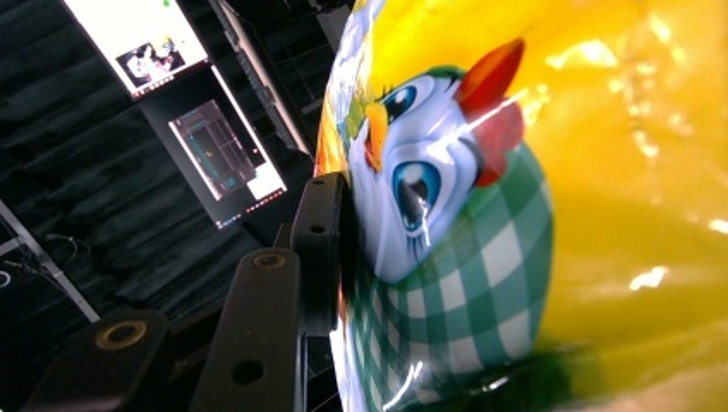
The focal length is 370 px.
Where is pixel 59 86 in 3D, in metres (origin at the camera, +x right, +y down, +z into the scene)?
(-1.483, -0.583, 1.800)

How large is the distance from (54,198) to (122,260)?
0.442 metres

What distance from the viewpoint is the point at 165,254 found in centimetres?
200.4

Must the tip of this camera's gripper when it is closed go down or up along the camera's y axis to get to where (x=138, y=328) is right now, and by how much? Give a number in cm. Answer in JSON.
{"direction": "down", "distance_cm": 1.8}

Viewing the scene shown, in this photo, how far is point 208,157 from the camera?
5.278 ft

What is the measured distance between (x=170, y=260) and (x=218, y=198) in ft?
2.123

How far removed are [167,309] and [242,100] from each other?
48.40 inches

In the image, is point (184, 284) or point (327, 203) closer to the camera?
point (327, 203)

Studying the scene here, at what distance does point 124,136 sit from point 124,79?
1.527 ft

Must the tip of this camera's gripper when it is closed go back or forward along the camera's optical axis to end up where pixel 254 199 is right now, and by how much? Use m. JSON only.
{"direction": "forward", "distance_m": 1.541}

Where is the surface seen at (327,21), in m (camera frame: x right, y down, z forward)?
(-0.152, -0.765, 1.537)

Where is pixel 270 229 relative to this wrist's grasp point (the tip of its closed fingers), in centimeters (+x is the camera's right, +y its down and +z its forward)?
(-46.0, 10.9, 169.0)

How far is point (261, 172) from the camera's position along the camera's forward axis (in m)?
1.643

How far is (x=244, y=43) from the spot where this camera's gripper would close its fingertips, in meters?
1.312

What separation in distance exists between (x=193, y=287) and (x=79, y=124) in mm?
1000

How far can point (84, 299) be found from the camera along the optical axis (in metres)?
1.937

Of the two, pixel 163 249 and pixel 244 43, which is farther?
pixel 163 249

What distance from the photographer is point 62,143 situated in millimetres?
1837

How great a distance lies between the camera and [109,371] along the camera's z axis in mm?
53

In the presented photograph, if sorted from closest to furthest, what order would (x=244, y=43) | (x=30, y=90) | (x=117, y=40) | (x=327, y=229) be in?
1. (x=327, y=229)
2. (x=244, y=43)
3. (x=117, y=40)
4. (x=30, y=90)

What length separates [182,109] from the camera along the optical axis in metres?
1.569

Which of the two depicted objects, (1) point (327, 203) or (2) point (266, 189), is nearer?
(1) point (327, 203)

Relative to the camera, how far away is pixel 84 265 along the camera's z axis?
6.326 ft

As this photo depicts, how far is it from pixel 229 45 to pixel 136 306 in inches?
57.54

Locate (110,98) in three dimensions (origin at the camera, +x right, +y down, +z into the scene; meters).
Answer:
(-1.259, -0.535, 1.840)

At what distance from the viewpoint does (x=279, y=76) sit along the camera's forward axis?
1060mm

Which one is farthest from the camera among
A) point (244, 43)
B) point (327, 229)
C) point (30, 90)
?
point (30, 90)
